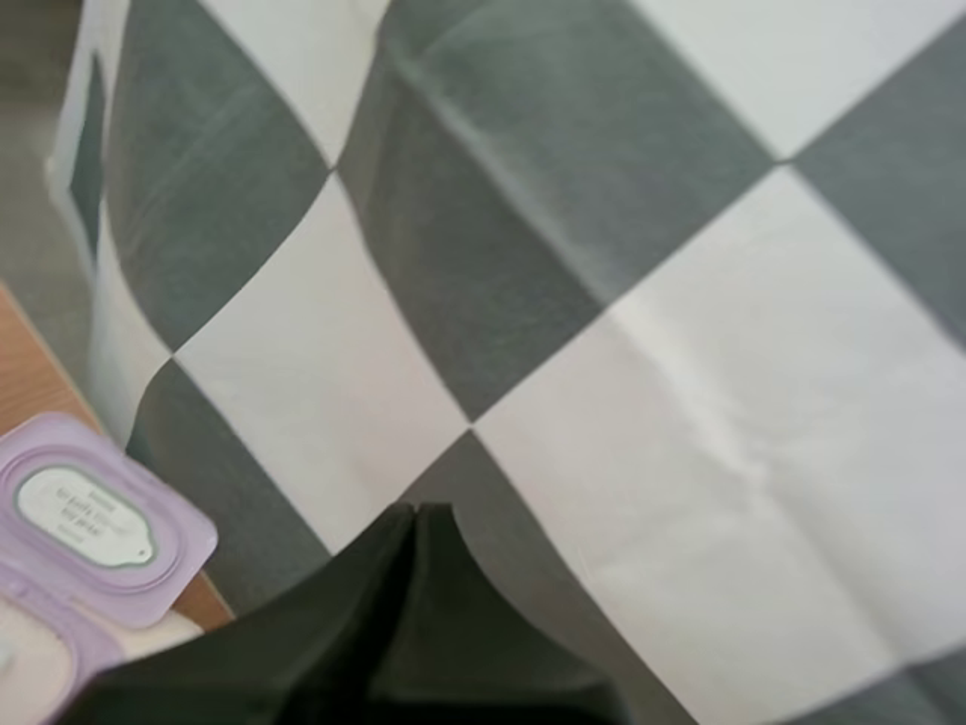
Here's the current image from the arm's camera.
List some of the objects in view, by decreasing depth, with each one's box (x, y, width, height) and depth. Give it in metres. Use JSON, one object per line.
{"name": "purple wet wipes pack", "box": [0, 412, 217, 216], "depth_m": 0.283}
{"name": "purple wet wipes pack", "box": [0, 562, 124, 160], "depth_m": 0.252}
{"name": "checkered cloth", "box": [51, 0, 915, 725], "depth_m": 0.211}

